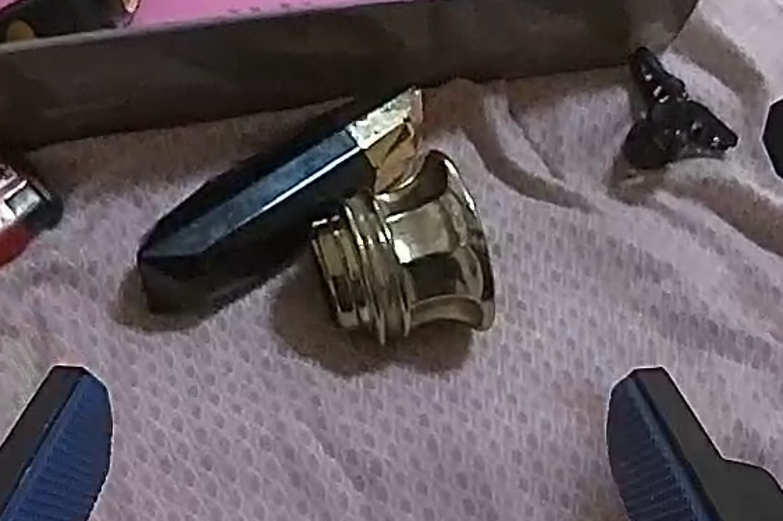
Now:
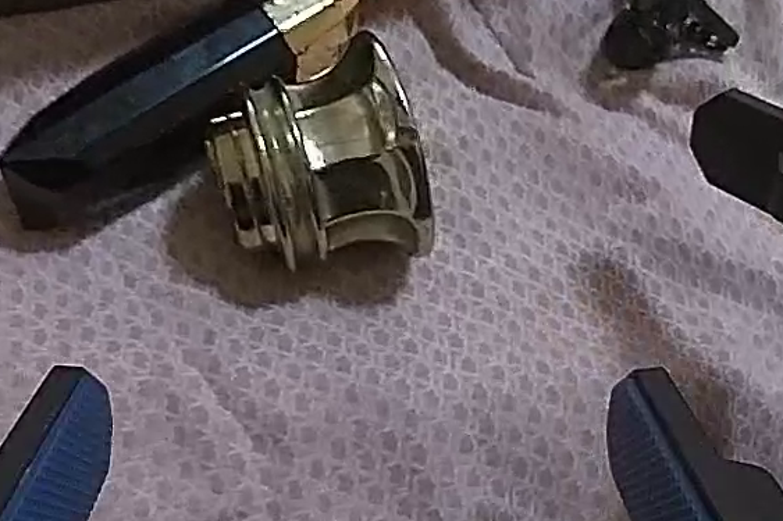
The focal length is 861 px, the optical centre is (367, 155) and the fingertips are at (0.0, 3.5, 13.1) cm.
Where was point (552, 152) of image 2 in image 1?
[582, 242]
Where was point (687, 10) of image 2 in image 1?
[693, 117]
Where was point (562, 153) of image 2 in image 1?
[591, 243]
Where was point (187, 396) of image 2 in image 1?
[299, 447]
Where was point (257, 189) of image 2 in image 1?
[357, 279]
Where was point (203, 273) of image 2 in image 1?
[306, 348]
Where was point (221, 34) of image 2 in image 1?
[315, 151]
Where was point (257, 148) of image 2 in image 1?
[356, 246]
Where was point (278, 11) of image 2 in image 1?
[360, 132]
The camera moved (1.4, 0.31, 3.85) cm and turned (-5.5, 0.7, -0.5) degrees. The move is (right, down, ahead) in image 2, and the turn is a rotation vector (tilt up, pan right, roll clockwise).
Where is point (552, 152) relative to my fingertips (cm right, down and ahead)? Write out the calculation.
Match in image 1: (582, 242)
Lens distortion: too large to triangulate
Estimated depth ≈ 19.1 cm
Right of the camera = (x - centre x) * depth / focal length = (552 - 367) * 19.1 / 861 = 4.1 cm
Down from the camera = (y - centre y) * depth / focal length = (152 - 155) * 19.1 / 861 = -0.1 cm
Offset = (right, down, depth) - fingertips = (4.1, -0.1, 19.1) - (0.0, 3.5, 13.1) = (4.1, -3.6, 6.0) cm
Between the fingers? no
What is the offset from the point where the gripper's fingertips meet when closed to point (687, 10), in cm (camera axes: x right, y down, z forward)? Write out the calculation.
Match in image 1: (693, 117)
Lens distortion: too large to triangulate
Estimated depth ≈ 20.8 cm
Right of the camera ≈ 8.2 cm
Down from the camera ≈ -3.7 cm
Offset = (right, down, depth) - fingertips = (8.2, -3.7, 20.8) - (0.0, 3.5, 13.1) = (8.2, -7.2, 7.7) cm
Between the fingers? no
